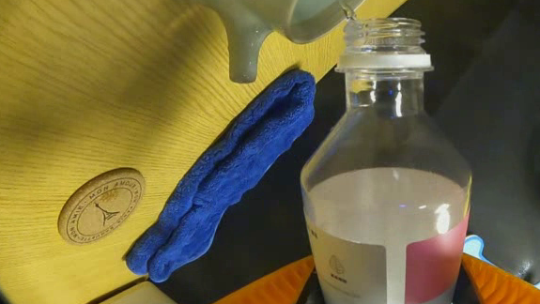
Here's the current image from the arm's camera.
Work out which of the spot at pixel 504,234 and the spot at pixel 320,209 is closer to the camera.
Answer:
spot at pixel 320,209
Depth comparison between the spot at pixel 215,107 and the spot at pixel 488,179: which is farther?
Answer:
spot at pixel 488,179
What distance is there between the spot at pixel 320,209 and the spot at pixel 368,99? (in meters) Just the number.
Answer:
0.041
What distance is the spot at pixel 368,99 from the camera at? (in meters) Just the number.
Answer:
0.086
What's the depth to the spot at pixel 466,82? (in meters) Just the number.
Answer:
0.386
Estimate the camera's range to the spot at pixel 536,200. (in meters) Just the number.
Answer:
0.348
